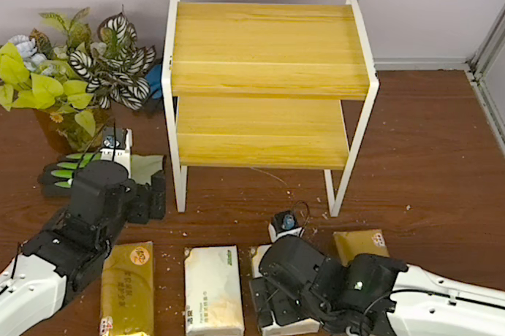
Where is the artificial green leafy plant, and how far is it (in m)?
(70, 64), 0.848 m
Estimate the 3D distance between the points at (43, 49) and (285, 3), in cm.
51.5
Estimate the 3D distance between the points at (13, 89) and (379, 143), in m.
0.72
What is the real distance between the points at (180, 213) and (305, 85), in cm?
37.9
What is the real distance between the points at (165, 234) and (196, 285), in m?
0.14
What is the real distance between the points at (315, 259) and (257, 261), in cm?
7.4
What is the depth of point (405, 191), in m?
1.02
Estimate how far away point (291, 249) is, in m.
0.62
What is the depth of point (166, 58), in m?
0.75
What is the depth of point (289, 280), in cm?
62.4
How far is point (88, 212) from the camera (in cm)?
63.7
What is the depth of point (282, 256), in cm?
61.6
